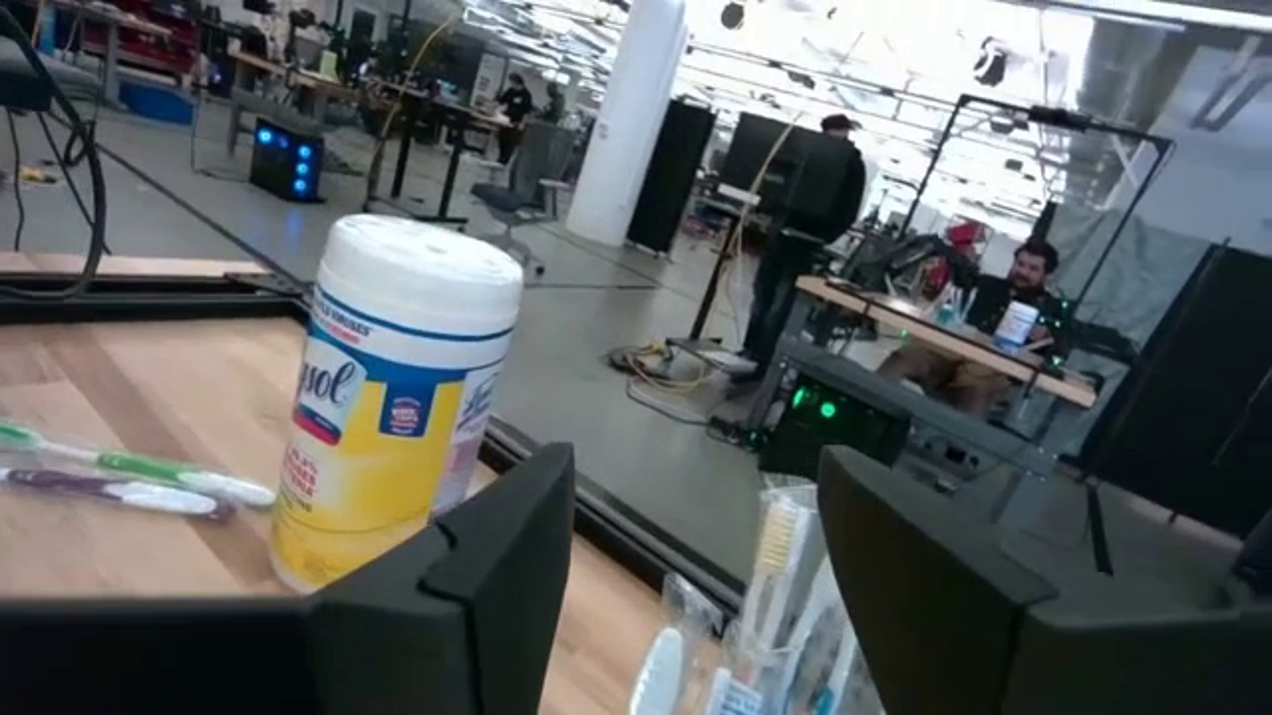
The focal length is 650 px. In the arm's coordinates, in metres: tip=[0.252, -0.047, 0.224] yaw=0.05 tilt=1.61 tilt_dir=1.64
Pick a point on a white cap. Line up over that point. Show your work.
White cap: pixel (426, 277)
Where the gripper would land: below the picture
Error right in the picture ~ -0.106 m
Error up in the picture ~ 0.214 m
Picture right, in the arm's axes = (cos(yaw), sin(yaw)) = (cos(0.05), sin(0.05)) = (0.999, 0.050)
Picture up, in the arm's axes = (-sin(yaw), cos(yaw)) = (-0.050, 0.999)
Move = error right * picture right + error up * picture up = -0.106 * (0.999, 0.050) + 0.214 * (-0.050, 0.999) = (-0.117, 0.208) m
New position = tip + move = (0.252, -0.047) + (-0.117, 0.208) = (0.135, 0.161) m
Distance to move = sqrt((-0.117)**2 + 0.208**2) = 0.239 m
Lined up to begin with (within 0.02 m)? 0.239 >= 0.02, so no
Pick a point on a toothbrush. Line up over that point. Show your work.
Toothbrush: pixel (179, 475)
Where the gripper would land: below the picture
Error right in the picture ~ -0.253 m
Error up in the picture ~ 0.275 m
Picture right, in the arm's axes = (cos(yaw), sin(yaw)) = (cos(0.05), sin(0.05)) = (0.999, 0.050)
Picture up, in the arm's axes = (-sin(yaw), cos(yaw)) = (-0.050, 0.999)
Move = error right * picture right + error up * picture up = -0.253 * (0.999, 0.050) + 0.275 * (-0.050, 0.999) = (-0.266, 0.262) m
New position = tip + move = (0.252, -0.047) + (-0.266, 0.262) = (-0.014, 0.215) m
Distance to move = sqrt((-0.266)**2 + 0.262**2) = 0.373 m
Lined up to begin with (within 0.02 m)? 0.373 >= 0.02, so no
